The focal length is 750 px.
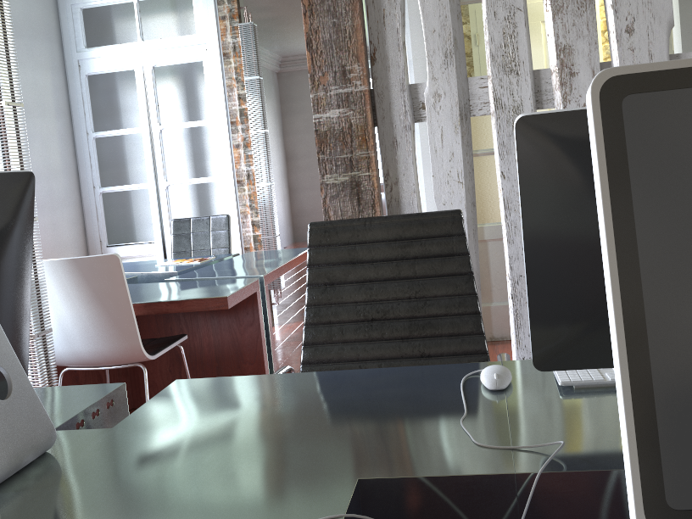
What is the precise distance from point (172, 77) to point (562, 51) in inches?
175

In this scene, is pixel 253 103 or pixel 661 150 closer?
pixel 661 150

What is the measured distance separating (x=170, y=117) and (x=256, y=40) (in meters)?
1.06

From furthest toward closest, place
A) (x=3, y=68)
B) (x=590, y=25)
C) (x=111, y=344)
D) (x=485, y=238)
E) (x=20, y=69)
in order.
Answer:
(x=20, y=69) → (x=485, y=238) → (x=111, y=344) → (x=3, y=68) → (x=590, y=25)

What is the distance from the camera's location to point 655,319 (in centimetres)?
52

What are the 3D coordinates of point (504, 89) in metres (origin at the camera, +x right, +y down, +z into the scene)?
(0.47, -0.51, 2.20)

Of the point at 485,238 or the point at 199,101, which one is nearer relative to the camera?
the point at 485,238

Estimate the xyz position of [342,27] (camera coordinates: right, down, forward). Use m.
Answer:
(-0.01, -0.70, 2.22)

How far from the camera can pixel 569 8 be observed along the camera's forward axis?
214 centimetres

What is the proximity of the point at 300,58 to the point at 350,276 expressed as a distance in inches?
411

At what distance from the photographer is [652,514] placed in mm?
520

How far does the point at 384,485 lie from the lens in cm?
106

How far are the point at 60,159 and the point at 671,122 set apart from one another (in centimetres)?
571

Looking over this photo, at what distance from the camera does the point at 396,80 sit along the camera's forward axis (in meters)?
2.25

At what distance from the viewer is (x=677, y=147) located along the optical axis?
1.72 feet

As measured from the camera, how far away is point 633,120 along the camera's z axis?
531 mm

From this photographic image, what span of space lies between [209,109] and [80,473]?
4.73 metres

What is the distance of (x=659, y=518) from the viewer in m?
0.52

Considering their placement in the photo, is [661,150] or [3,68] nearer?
[661,150]

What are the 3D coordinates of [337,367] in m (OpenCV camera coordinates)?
(-0.02, 0.28, 1.96)

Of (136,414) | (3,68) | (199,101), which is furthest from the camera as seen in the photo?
(199,101)

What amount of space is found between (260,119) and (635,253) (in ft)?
17.0

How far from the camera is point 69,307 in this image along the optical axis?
119 inches
